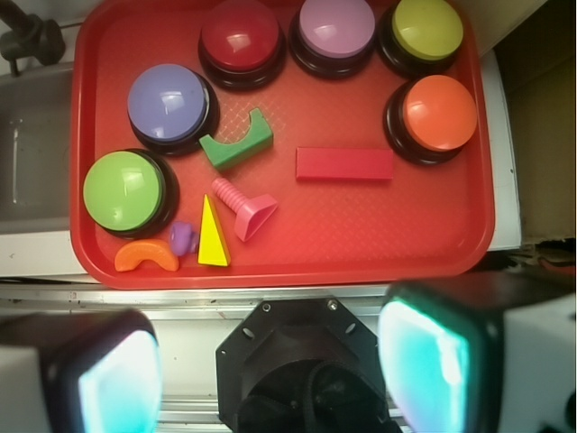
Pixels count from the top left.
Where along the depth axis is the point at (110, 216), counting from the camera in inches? 10.1
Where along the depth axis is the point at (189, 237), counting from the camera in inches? 10.7
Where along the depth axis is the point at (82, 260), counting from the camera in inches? 10.9
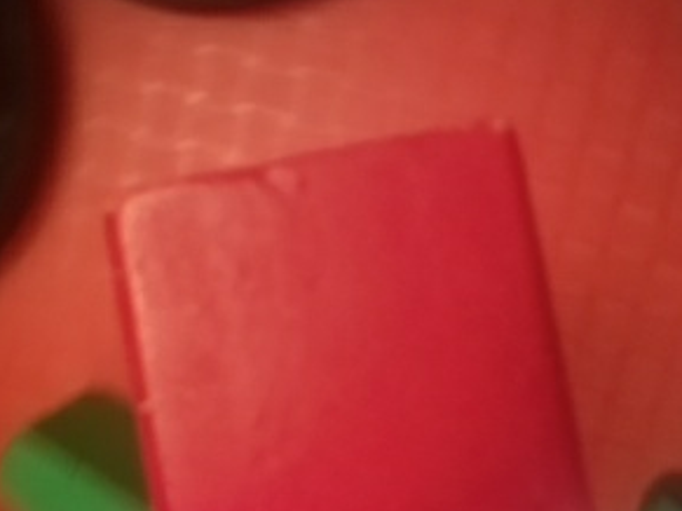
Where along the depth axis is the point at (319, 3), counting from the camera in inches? 5.0
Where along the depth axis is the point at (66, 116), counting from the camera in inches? 5.3
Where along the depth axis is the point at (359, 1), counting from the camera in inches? 4.9
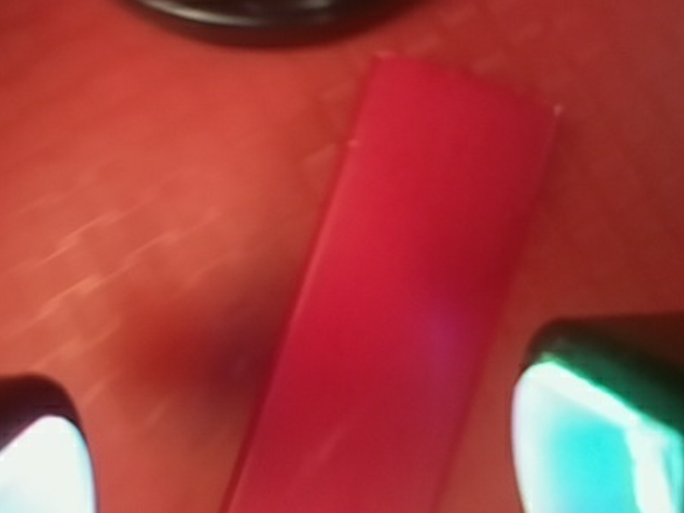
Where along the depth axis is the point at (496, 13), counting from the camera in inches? 3.9
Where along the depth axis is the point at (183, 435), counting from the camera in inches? 4.0
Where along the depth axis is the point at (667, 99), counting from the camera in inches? 3.9
